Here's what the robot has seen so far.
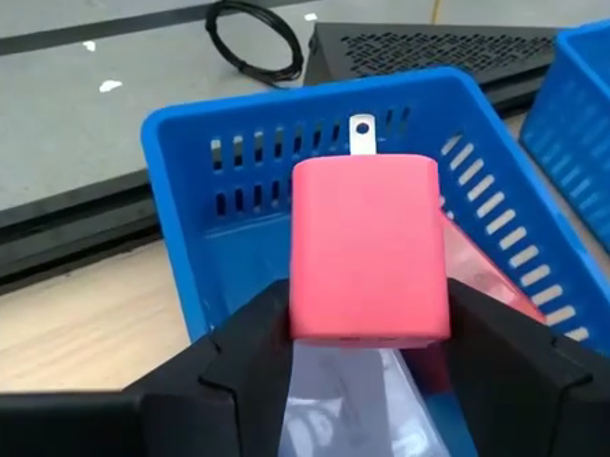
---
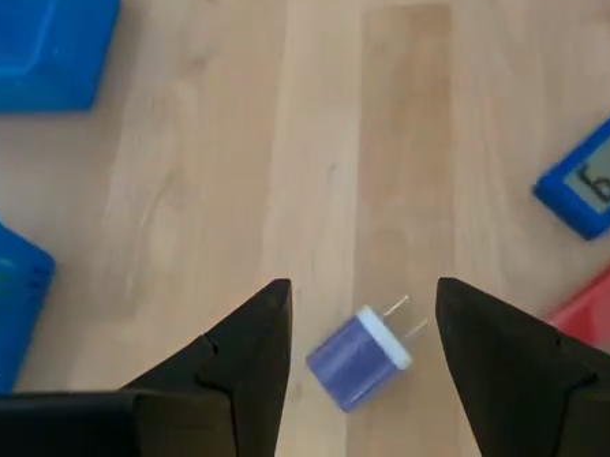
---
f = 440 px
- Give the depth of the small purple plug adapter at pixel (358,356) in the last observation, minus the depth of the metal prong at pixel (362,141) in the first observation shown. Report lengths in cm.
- 3 centimeters.
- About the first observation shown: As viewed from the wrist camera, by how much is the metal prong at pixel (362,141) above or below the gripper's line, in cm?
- 3 centimeters up.
